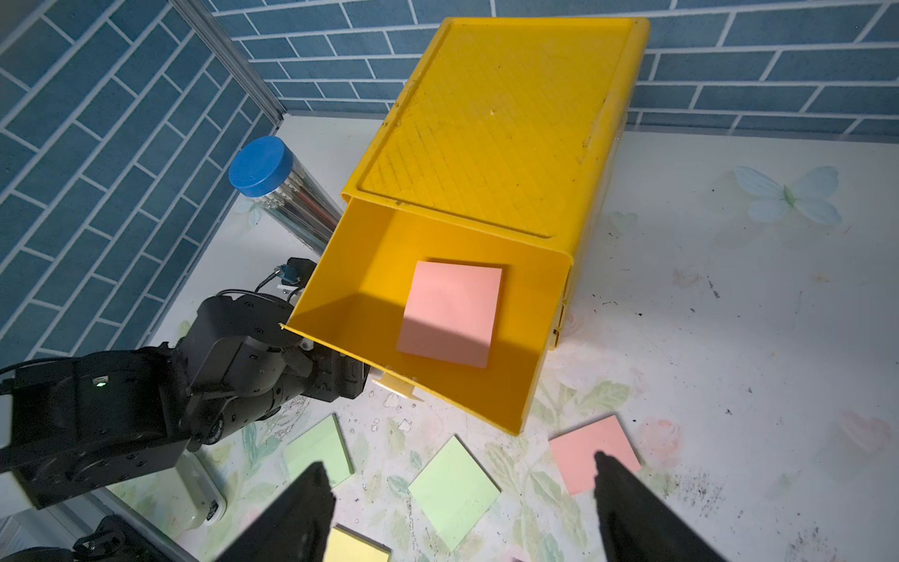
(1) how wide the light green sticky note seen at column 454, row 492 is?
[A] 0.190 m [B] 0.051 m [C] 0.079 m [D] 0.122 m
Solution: C
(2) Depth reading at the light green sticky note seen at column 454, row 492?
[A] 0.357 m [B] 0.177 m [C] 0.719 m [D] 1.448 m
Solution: A
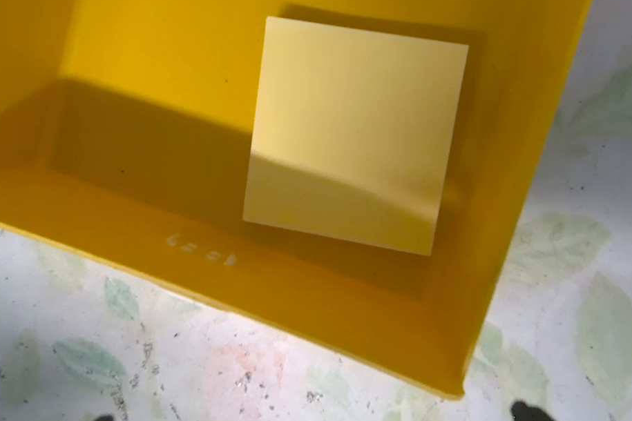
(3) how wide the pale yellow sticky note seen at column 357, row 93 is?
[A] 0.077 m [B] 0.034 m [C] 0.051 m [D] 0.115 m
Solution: A
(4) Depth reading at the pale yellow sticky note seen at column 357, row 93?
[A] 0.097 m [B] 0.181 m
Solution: B
